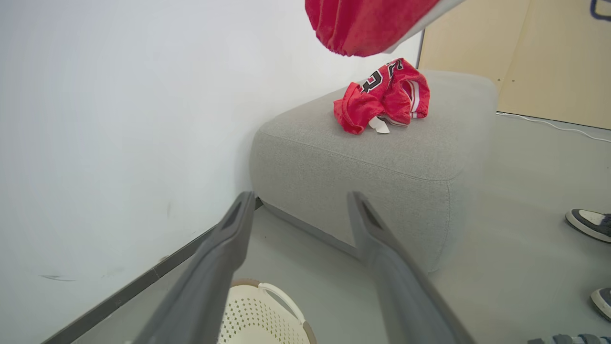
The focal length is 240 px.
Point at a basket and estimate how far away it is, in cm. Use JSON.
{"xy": [259, 323], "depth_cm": 45.2}
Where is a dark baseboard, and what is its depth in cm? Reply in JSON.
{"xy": [83, 324], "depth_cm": 47.9}
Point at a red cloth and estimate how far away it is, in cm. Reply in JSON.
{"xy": [391, 97], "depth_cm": 50.1}
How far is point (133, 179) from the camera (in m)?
0.489
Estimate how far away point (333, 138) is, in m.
0.515
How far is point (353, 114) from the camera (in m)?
0.502
